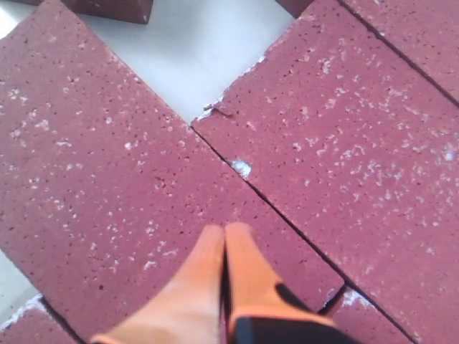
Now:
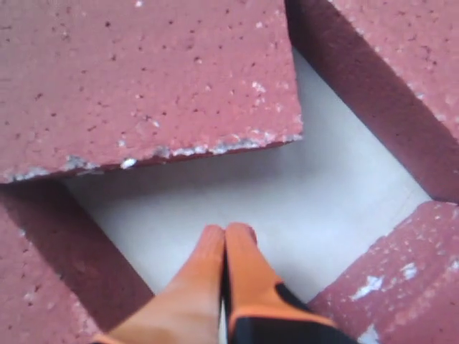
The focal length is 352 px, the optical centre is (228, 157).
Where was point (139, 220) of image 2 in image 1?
[134, 54]
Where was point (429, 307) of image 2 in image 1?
[288, 37]
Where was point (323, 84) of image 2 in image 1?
out of view
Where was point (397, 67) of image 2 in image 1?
out of view
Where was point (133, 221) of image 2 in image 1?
[131, 55]
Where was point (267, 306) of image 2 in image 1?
on the gripper
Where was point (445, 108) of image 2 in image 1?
out of view
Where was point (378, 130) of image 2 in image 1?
out of view
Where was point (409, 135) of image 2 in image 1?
out of view
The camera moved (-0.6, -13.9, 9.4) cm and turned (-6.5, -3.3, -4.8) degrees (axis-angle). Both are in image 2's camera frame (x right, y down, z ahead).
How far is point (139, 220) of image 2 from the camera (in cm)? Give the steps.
Match in image 1: (134, 54)
Lens distortion: small
Corrected for the turn = (134, 54) rotated by (6.5, 3.3, 4.8) degrees = (163, 4)
Shift in y = 4 − 220 = -216 px
Pixels from centre = 4 − 157 = -153 px
Depth = (focal length × move down − pixels from centre × move ahead) ÷ shift = (352 × (-13.9) − (-153) × 9.4) ÷ (-216) = (-4892.8 − (-1438.2)) ÷ (-216) = -3454.6 ÷ (-216) = 16.0 cm
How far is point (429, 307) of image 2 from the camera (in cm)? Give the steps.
Match in image 1: (288, 37)
Lens distortion: small
Corrected for the turn = (288, 37) rotated by (6.5, 3.3, 4.8) degrees = (325, -5)
Shift in y = -5 − 307 = -312 px
Pixels from centre = -5 − 157 = -162 px
Depth = (focal length × move down − pixels from centre × move ahead) ÷ shift = (352 × (-13.9) − (-162) × 9.4) ÷ (-312) = (-4892.8 − (-1522.8)) ÷ (-312) = -3370 ÷ (-312) = 10.8 cm
